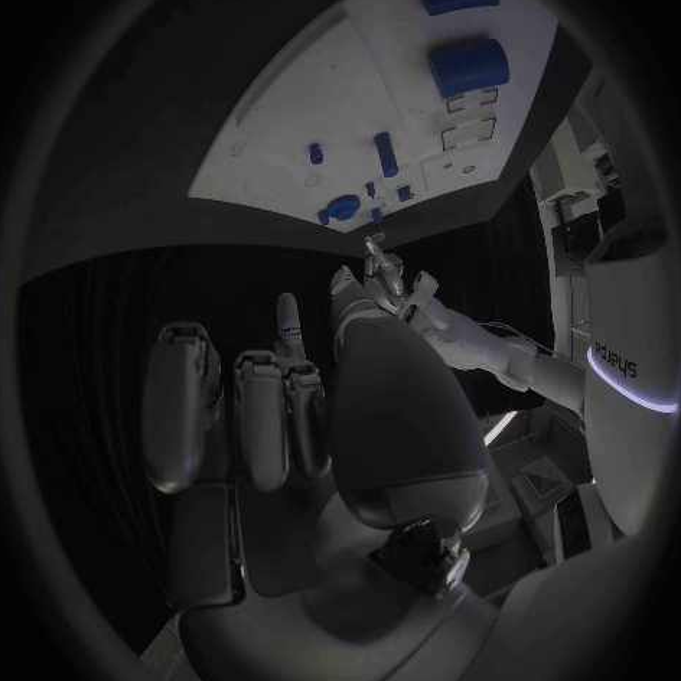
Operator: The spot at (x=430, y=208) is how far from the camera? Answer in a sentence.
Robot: The distance from the camera to the spot at (x=430, y=208) comes out to 423 millimetres.
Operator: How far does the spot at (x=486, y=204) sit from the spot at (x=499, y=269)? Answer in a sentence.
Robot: The distance from the spot at (x=499, y=269) to the spot at (x=486, y=204) is 953 millimetres.
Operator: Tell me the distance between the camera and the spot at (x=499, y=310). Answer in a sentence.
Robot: Measured from the camera, the spot at (x=499, y=310) is 1102 millimetres away.
